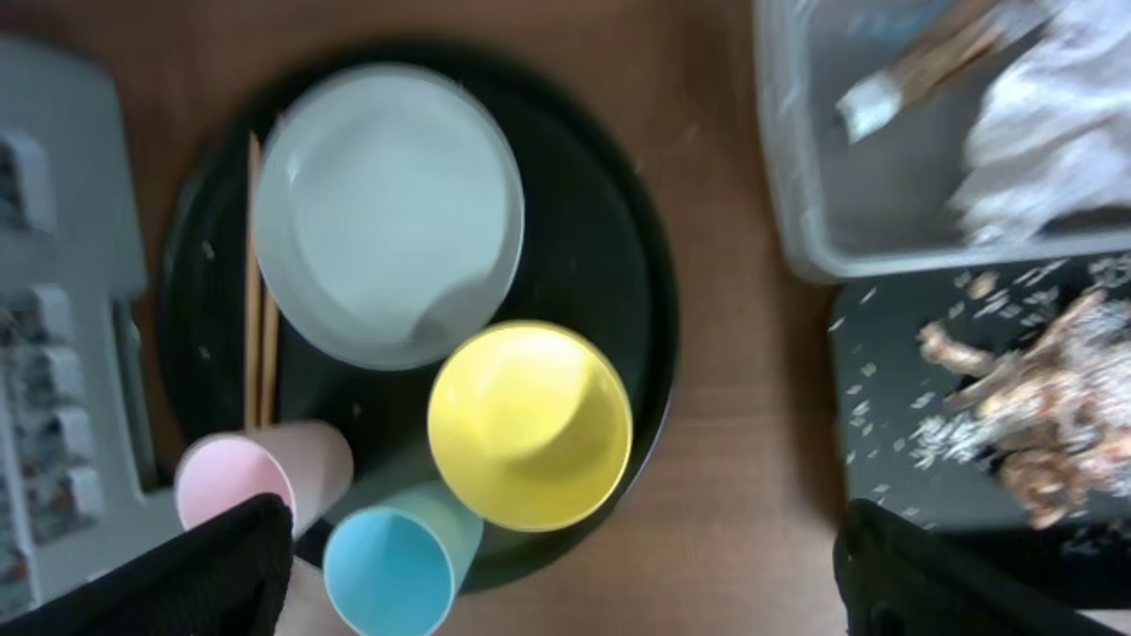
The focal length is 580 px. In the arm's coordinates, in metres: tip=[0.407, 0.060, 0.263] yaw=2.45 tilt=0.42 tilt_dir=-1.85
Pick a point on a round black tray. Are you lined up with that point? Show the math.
Round black tray: at (594, 281)
Going straight down, the gripper lands at: (636, 353)
Gap right in the picture: about -0.027 m
Gap up in the picture: about 0.045 m
Picture right, in the arm's axes = (cos(yaw), sin(yaw)) = (cos(2.45), sin(2.45)) = (-0.770, 0.638)
Picture up, in the arm's axes = (-sin(yaw), cos(yaw)) = (-0.638, -0.770)
Move = gap right * picture right + gap up * picture up = -0.027 * (-0.770, 0.638) + 0.045 * (-0.638, -0.770) = (-0.008, -0.052) m
Target = tip + move = (0.407, 0.060) + (-0.008, -0.052) = (0.399, 0.008) m
Length of the move = sqrt((-0.008)^2 + (-0.052)^2) = 0.053 m
Lined up (within 0.02 m)? 0.053 >= 0.02, so no
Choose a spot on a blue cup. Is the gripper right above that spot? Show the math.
Blue cup: at (402, 546)
Going straight down, the gripper lands at: (636, 353)
Gap right in the picture: about -0.145 m
Gap up in the picture: about -0.126 m
Picture right, in the arm's axes = (cos(yaw), sin(yaw)) = (cos(2.45), sin(2.45)) = (-0.770, 0.638)
Picture up, in the arm's axes = (-sin(yaw), cos(yaw)) = (-0.638, -0.770)
Move = gap right * picture right + gap up * picture up = -0.145 * (-0.770, 0.638) + (-0.126) * (-0.638, -0.770) = (0.192, 0.005) m
Target = tip + move = (0.407, 0.060) + (0.192, 0.005) = (0.599, 0.065) m
Length of the move = sqrt(0.192^2 + 0.005^2) = 0.192 m
Lined up (within 0.02 m)? 0.192 >= 0.02, so no
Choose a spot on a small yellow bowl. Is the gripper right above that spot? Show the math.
Small yellow bowl: at (527, 407)
Going straight down, the gripper lands at: (636, 353)
Gap right in the picture: about -0.070 m
Gap up in the picture: about -0.037 m
Picture right, in the arm's axes = (cos(yaw), sin(yaw)) = (cos(2.45), sin(2.45)) = (-0.770, 0.638)
Picture up, in the arm's axes = (-sin(yaw), cos(yaw)) = (-0.638, -0.770)
Move = gap right * picture right + gap up * picture up = -0.070 * (-0.770, 0.638) + (-0.037) * (-0.638, -0.770) = (0.078, -0.016) m
Target = tip + move = (0.407, 0.060) + (0.078, -0.016) = (0.485, 0.044) m
Length of the move = sqrt(0.078^2 + (-0.016)^2) = 0.080 m
Lined up (within 0.02 m)? 0.080 >= 0.02, so no
